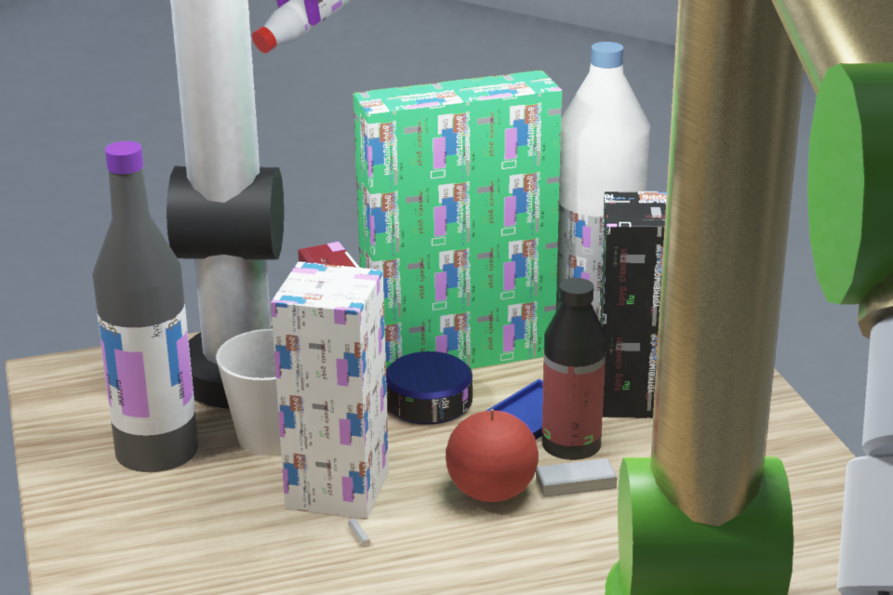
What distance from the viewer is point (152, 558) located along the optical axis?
4.493 ft

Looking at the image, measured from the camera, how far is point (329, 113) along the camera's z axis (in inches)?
166.51

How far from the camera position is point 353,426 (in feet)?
4.497

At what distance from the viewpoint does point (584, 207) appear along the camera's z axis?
5.192ft

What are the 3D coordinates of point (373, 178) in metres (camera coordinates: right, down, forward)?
(-0.067, -0.110, 1.504)

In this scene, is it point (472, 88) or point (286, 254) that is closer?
point (472, 88)

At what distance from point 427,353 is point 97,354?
344mm

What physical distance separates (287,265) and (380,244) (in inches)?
77.33

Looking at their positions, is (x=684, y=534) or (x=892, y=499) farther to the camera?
(x=684, y=534)

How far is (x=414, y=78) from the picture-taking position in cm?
444.7

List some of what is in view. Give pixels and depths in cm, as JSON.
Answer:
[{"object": "block", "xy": [576, 477], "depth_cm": 144.2}, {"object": "box", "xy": [462, 213], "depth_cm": 154.9}]

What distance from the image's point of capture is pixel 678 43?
3.473 ft

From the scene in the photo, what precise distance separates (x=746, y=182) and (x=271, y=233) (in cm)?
55.9

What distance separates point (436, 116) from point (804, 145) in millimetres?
2686

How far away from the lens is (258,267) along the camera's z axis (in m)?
1.541

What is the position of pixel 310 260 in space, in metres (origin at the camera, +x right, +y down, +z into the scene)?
(-0.122, -0.033, 1.475)

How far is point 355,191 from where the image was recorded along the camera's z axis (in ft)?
12.489

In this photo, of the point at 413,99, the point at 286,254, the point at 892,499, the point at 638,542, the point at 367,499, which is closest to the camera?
the point at 892,499
